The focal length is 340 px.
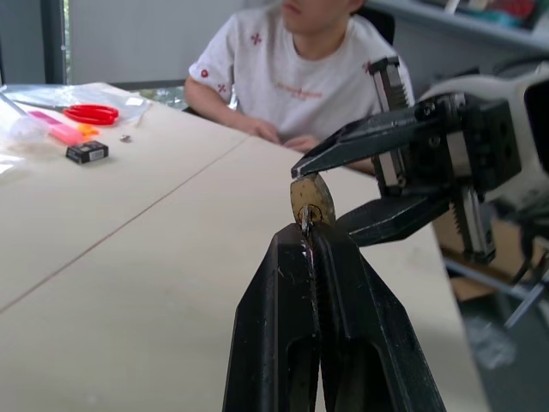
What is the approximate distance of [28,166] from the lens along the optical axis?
15.74 inches

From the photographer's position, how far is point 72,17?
0.655 m

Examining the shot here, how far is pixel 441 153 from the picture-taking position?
0.138m

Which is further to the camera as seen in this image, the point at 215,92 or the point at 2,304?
the point at 215,92

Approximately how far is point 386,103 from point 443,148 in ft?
0.145

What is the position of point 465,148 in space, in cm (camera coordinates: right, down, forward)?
(7.5, -2.4, 13.2)

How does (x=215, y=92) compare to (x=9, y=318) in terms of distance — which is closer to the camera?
(x=9, y=318)

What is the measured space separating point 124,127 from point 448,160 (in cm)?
55.8

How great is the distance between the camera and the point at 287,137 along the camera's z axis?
2.742 ft

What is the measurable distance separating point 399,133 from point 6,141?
1.599 ft

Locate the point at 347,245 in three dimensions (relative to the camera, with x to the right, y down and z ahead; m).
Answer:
(0.016, 0.008, 0.076)

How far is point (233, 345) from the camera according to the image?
0.062 metres

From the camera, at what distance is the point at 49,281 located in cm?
27.1

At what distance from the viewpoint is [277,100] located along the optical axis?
81.8 centimetres

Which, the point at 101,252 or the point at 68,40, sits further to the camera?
the point at 68,40

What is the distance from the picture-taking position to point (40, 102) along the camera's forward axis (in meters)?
0.525

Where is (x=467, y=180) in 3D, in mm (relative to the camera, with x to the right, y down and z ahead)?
(78, -11, 135)

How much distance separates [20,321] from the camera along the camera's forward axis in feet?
0.777

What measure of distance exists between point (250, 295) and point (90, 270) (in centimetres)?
27.2

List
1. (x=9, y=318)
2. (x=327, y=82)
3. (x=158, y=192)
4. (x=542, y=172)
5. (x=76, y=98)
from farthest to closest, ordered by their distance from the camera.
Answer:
(x=327, y=82), (x=76, y=98), (x=158, y=192), (x=9, y=318), (x=542, y=172)

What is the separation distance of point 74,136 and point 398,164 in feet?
1.518

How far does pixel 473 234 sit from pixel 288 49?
2.502 ft

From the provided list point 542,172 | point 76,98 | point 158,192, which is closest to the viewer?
point 542,172
